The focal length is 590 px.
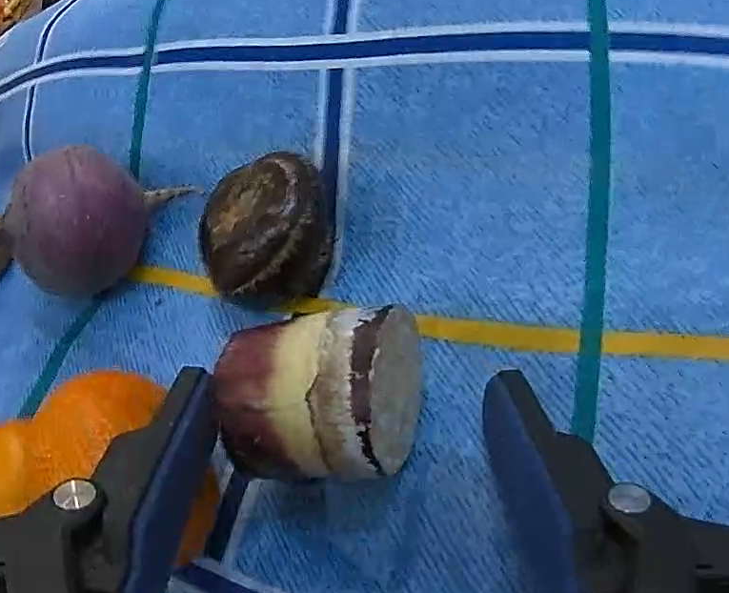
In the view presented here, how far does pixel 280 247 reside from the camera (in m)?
0.14

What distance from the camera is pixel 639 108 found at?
131 millimetres

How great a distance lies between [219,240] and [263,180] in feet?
0.07

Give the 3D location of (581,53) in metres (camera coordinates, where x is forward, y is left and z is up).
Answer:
(0.136, -0.057, 0.062)

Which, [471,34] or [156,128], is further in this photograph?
[156,128]

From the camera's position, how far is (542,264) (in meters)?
0.14

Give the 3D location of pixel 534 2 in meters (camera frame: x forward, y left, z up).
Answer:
(0.139, -0.047, 0.078)

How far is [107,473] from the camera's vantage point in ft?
0.27

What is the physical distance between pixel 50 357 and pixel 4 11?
2.02m

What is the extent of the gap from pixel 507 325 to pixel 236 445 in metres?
0.07

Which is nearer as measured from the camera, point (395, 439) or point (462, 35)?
point (395, 439)

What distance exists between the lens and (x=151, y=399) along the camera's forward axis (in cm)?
11.4

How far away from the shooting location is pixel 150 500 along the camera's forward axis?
7.9 centimetres

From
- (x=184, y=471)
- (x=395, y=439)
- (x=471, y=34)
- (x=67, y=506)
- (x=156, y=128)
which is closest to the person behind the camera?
(x=67, y=506)

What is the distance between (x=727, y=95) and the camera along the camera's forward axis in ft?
0.40

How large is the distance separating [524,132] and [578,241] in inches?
1.26

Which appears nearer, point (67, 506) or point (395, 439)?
point (67, 506)

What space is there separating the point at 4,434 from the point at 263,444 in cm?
6.8

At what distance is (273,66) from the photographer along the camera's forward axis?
0.563 ft

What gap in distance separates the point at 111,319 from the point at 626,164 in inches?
6.26

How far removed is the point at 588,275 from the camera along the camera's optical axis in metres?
0.14

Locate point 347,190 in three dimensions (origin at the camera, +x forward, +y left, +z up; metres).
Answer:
(0.165, 0.005, 0.030)

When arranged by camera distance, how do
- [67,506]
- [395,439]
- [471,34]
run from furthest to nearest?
1. [471,34]
2. [395,439]
3. [67,506]
